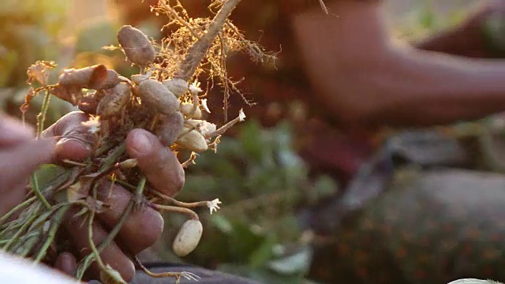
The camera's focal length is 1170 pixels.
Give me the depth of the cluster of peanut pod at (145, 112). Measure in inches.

28 inches

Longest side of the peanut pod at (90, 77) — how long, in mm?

35 millimeters

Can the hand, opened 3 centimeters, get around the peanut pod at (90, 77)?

yes

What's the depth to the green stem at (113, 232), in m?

0.69 meters

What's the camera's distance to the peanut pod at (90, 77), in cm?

68 centimeters

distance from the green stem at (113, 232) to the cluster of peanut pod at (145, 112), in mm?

75 millimeters

